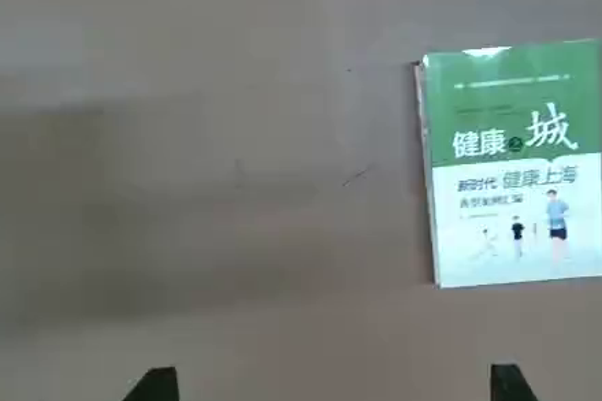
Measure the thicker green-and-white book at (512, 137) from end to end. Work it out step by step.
Actual size ≈ 24.1 cm
Edge pixels: (506, 47), (524, 283)
Size in the image = √((524 - 506)² + (283 - 47)²) = 237 px
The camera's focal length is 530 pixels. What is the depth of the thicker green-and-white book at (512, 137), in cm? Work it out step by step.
Distance from the camera = focal length · actual size / size in the image = 530 · 24.1 / 237 = 53.9 cm
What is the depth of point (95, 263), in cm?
58.7
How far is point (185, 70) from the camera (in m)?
0.562
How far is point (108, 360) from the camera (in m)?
0.601
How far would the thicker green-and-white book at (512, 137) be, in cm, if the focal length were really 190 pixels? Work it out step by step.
Distance from the camera = focal length · actual size / size in the image = 190 · 24.1 / 237 = 19.3 cm
